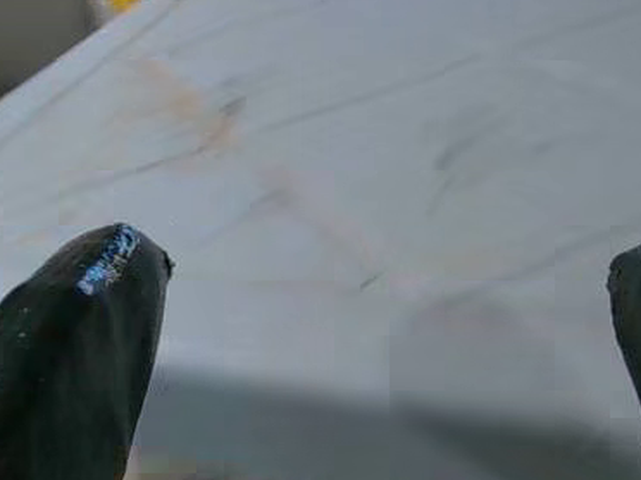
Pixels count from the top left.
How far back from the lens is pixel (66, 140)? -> 269 millimeters
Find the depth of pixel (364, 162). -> 222 millimeters
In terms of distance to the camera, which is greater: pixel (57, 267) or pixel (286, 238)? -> pixel (286, 238)
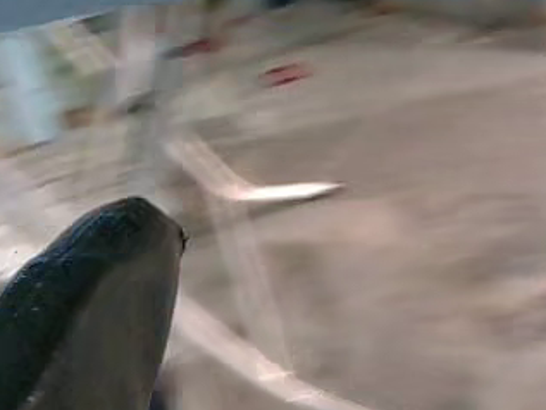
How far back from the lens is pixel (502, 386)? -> 861 millimeters
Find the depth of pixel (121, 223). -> 87 millimeters
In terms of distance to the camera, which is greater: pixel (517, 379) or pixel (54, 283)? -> pixel (517, 379)
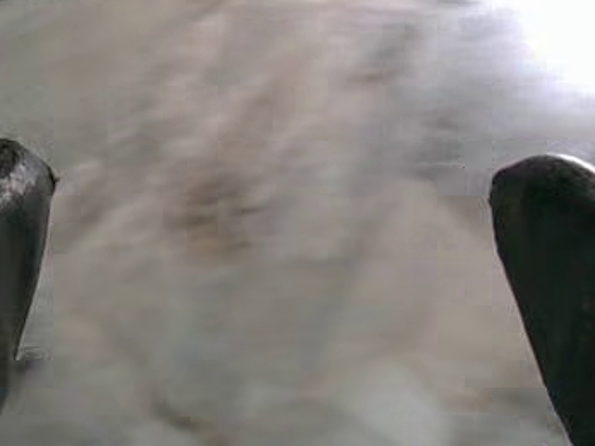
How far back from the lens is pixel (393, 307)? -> 917 millimeters
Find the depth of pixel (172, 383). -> 857 millimeters
